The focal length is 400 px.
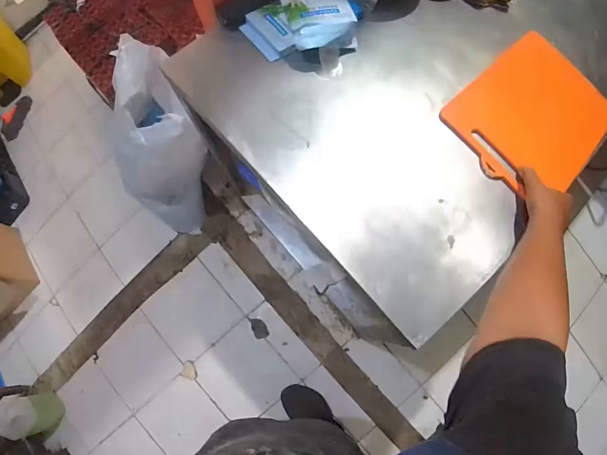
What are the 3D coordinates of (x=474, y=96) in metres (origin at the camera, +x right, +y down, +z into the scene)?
(0.294, -0.234, 0.625)

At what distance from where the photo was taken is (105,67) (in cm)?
119.7

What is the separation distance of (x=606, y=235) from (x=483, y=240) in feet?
4.365

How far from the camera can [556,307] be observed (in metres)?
0.369

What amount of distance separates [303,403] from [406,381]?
1.220 ft

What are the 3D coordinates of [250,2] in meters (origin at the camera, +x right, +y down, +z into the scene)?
(-0.099, -0.424, 0.660)

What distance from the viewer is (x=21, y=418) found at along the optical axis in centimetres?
106.8

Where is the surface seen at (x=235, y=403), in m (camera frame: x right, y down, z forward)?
(-0.243, 0.615, 1.299)

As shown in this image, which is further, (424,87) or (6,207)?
(6,207)

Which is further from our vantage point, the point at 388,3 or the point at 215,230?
the point at 215,230

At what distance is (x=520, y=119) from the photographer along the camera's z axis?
61.7 cm

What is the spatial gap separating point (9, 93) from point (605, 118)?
2410mm

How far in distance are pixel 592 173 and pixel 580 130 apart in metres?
1.098

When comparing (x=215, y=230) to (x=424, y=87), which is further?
(x=215, y=230)

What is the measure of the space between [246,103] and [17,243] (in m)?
1.388

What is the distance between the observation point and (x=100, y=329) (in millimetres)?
1396

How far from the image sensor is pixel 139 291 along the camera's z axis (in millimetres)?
1420

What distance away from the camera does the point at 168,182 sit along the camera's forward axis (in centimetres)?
111.6

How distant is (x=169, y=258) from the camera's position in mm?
1454

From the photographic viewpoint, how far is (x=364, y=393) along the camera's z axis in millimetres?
1309

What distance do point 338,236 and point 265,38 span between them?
1.254 feet
